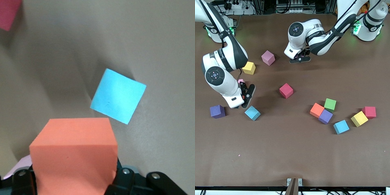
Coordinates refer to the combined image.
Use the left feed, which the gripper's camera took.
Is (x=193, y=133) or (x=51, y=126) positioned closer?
(x=51, y=126)

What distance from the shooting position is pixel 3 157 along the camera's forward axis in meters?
0.303

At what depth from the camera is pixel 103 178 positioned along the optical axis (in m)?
0.110

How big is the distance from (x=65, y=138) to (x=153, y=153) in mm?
227

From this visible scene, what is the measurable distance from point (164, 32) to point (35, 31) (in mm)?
213

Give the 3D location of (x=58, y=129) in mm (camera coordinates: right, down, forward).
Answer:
(-35, 28, 138)

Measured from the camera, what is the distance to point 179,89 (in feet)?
0.886

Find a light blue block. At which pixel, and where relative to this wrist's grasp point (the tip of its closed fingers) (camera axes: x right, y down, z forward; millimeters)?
[118,95], offset (49, -63, 55)

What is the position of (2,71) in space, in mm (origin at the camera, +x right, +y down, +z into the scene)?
(-173, -47, 276)

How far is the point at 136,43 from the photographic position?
0.261 metres

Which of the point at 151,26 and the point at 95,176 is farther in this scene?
the point at 151,26

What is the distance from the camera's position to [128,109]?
0.723 feet

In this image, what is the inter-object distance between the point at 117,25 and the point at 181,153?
9.79 inches

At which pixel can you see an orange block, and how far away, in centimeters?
[74, 156], 10.6 centimeters

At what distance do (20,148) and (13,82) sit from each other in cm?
13.0

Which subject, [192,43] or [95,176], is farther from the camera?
[192,43]

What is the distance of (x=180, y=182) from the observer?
297 mm

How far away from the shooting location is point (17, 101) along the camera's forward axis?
28.4cm

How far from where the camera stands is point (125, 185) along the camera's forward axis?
94 millimetres
